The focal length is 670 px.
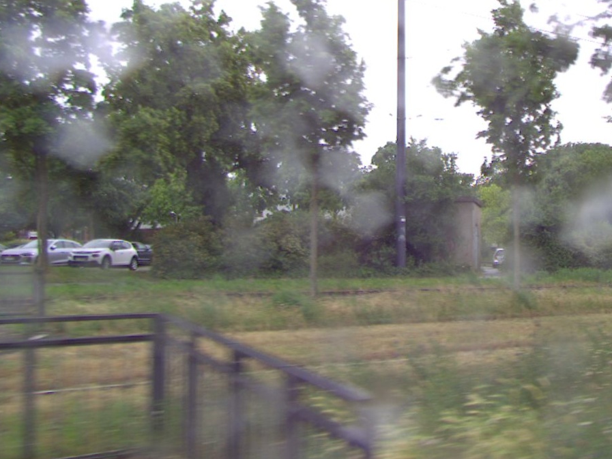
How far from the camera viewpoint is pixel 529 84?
5.78 m

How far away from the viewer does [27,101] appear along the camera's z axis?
2160 cm

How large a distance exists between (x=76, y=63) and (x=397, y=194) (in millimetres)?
12446

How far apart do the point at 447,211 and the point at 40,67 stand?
16354mm

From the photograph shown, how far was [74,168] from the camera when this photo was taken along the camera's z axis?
24.6 meters

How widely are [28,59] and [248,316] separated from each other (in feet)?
46.2

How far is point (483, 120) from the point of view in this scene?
50.6ft

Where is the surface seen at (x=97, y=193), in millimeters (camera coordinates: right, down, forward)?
(-14349, -2427, 49458)

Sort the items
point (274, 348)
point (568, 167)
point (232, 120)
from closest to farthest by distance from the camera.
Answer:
1. point (274, 348)
2. point (232, 120)
3. point (568, 167)

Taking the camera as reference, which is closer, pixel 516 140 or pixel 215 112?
pixel 516 140

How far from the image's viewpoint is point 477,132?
58.6ft

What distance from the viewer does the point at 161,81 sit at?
27.5 meters

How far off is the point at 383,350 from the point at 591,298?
8.42m

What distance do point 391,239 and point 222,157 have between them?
8.48 meters

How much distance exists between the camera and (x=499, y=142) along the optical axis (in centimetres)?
1639

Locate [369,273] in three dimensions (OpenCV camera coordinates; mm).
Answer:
(2119, 1407, 22106)

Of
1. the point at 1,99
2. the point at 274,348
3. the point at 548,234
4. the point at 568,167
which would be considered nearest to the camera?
the point at 274,348

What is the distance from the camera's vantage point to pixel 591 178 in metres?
52.6

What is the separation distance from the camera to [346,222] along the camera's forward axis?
28.5 meters

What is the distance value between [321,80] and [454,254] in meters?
16.8

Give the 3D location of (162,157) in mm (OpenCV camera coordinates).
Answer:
(-4601, -2254, 22829)

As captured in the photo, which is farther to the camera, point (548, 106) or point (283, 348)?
point (548, 106)

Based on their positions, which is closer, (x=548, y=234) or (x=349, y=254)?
(x=349, y=254)
